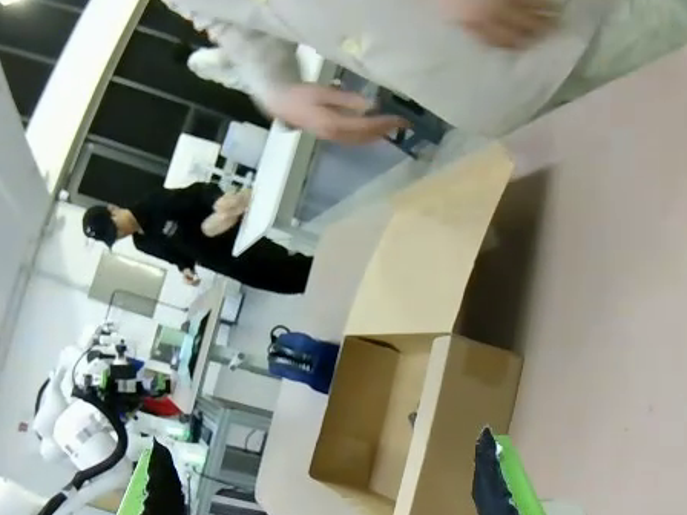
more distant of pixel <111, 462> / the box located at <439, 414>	pixel <111, 462>
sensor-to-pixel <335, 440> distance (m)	0.66
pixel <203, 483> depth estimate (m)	2.19
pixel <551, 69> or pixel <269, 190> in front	pixel <551, 69>
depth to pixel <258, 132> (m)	5.03
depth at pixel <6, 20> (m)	5.40
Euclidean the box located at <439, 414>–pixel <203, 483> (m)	2.04
